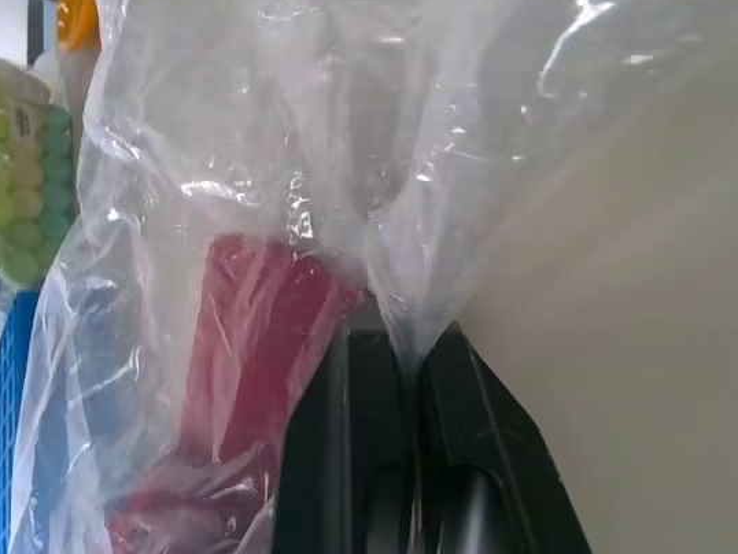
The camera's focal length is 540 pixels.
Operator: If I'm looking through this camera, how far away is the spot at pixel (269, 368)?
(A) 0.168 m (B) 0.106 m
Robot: (B)
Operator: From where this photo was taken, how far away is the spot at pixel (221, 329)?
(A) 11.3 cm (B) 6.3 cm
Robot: (A)
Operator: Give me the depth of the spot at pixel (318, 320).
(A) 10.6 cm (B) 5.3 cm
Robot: (A)
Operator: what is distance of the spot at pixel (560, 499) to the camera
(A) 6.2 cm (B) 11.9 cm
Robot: (A)
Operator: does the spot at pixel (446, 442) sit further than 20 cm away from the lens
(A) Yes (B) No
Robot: (B)
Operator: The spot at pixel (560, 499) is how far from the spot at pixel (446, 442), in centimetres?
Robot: 1.4 cm.
